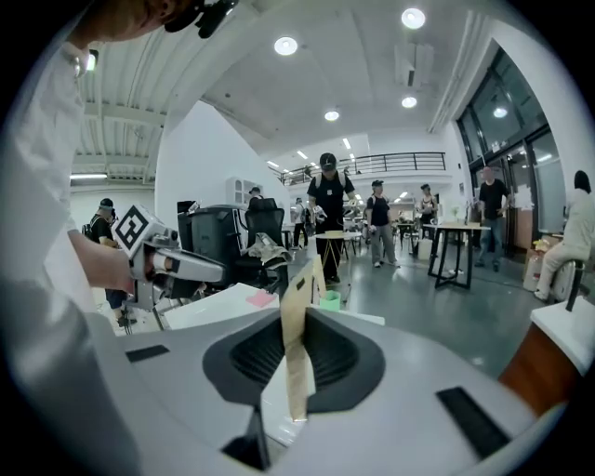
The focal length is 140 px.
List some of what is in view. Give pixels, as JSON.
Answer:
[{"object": "flat tan cardboard strip", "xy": [296, 345]}]

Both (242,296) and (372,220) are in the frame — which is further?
(372,220)

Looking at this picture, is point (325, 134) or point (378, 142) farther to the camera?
point (325, 134)

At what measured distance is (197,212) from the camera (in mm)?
1377

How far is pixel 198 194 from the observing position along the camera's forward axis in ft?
7.23

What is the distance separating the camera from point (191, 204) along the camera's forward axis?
188.7 cm

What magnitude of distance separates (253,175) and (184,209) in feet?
7.17

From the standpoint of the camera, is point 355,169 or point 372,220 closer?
point 372,220

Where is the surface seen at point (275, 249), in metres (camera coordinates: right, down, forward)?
(-0.256, 0.117, 1.461)

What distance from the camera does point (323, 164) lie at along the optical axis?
1436 mm

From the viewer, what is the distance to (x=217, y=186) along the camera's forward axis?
2569 millimetres

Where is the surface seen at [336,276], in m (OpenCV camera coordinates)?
(0.493, 0.519, 1.843)

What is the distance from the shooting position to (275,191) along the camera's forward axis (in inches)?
171.10

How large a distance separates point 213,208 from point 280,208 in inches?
32.26

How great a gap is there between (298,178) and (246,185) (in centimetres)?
482.2

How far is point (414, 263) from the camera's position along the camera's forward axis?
2.24 metres

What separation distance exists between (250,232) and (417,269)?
274.7 cm

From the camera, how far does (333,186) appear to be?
5.110 feet
